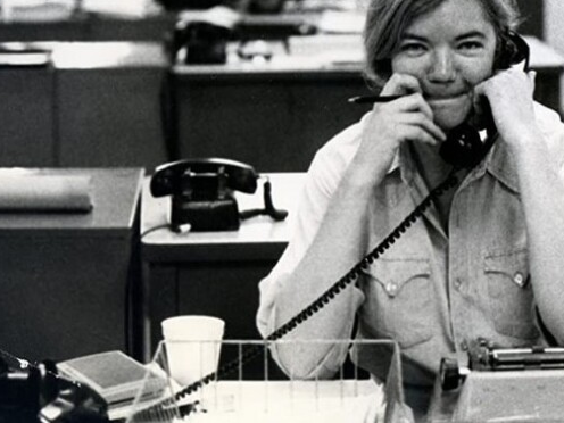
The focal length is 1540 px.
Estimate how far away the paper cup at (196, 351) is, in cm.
213.5
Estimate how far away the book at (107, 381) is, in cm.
206.8
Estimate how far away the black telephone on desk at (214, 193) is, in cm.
334.2
